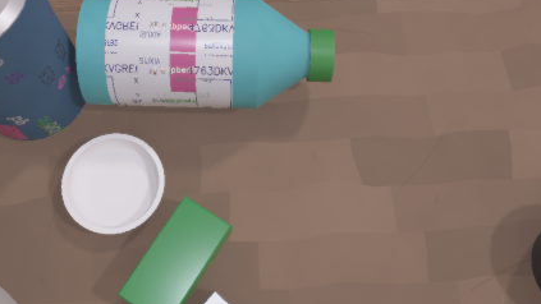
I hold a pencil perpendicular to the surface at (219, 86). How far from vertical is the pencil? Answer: 60°
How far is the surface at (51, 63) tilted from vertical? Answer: 0°
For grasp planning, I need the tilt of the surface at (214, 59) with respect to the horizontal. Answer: 32°
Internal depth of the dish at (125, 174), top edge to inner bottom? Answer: 1 cm
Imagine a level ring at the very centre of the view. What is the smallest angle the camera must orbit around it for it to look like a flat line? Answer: 73°
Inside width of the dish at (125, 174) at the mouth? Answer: 5 cm
